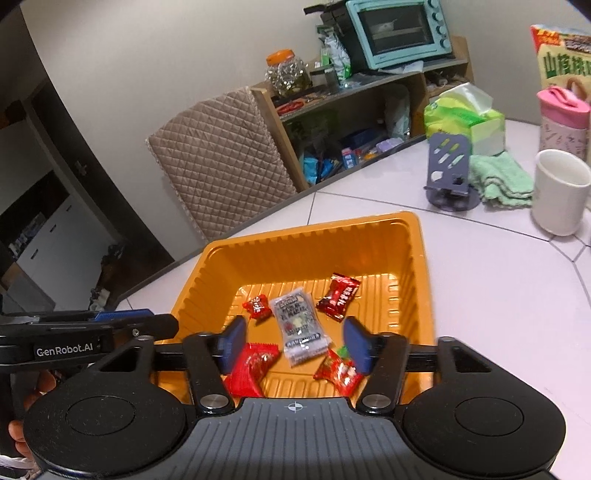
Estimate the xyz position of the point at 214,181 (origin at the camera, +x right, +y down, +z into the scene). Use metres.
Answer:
(-0.306, -0.279, 0.994)

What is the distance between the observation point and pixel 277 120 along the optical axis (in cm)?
78.3

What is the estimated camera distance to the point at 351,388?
219 mm

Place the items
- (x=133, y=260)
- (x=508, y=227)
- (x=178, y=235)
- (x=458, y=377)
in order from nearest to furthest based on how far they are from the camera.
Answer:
1. (x=458, y=377)
2. (x=508, y=227)
3. (x=178, y=235)
4. (x=133, y=260)

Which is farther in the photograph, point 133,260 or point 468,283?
point 133,260

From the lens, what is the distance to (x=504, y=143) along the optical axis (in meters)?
0.36

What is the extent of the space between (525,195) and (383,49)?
2.809 ft

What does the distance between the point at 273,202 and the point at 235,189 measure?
165 mm

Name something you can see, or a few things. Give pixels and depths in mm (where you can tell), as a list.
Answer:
- small red candy (257, 305): 327 mm
- red-green candy (337, 371): 228 mm
- grey phone stand (450, 170): 307 mm
- clear grey packet (299, 325)
- white mug (559, 192)
- orange plastic tray (306, 236): 312 mm

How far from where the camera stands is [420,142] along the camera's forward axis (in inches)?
19.30

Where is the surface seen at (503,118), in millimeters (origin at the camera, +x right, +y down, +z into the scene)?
(357, -235, 328)

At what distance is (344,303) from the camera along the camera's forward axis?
0.29 metres

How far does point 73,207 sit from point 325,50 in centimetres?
274.3

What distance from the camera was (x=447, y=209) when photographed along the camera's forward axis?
0.34 m

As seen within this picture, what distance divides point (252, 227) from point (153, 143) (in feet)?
2.23

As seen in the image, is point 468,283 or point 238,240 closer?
point 468,283

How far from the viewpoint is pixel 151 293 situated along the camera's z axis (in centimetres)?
46.8

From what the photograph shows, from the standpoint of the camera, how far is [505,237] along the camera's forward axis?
270 mm
